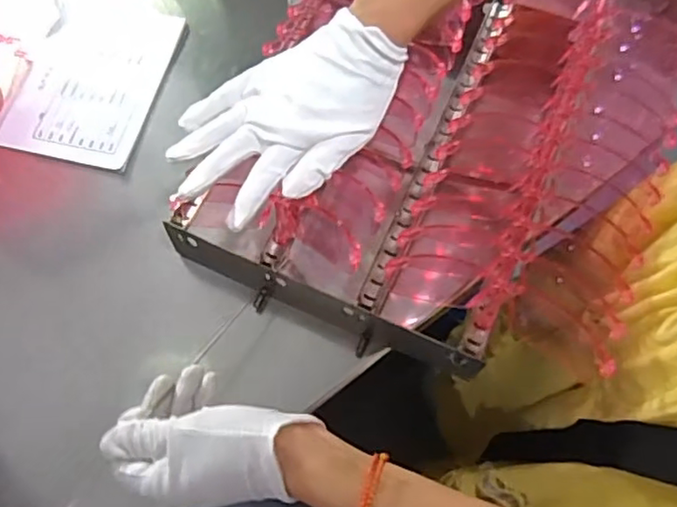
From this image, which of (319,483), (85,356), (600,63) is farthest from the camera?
(85,356)

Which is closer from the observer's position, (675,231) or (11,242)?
(675,231)

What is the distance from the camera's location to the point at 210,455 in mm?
356

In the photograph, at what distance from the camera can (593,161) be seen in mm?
442

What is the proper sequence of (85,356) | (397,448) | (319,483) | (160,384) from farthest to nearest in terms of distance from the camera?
(397,448), (85,356), (160,384), (319,483)

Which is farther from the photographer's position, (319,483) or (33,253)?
(33,253)

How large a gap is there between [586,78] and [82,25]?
46.3 cm

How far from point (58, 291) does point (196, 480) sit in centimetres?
25.0

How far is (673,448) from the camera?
37.2 cm

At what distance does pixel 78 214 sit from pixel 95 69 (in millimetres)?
150

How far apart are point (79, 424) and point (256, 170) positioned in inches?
16.76

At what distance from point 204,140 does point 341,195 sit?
12.3 cm

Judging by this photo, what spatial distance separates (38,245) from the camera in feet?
1.719

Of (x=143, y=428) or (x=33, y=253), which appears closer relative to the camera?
(x=143, y=428)

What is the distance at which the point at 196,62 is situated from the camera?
588 millimetres

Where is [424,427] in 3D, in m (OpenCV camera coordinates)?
(0.145, 0.297, 1.102)

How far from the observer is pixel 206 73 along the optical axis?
1.923 ft

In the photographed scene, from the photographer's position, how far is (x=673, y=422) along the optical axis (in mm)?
378

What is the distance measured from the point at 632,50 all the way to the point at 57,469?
0.654 m

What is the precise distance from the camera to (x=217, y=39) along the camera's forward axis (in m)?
0.604

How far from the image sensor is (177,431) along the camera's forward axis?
0.364 m

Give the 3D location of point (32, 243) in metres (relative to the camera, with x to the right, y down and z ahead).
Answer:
(-0.262, -0.008, 0.524)

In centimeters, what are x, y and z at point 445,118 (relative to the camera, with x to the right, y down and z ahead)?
(8.3, -10.7, 50.0)
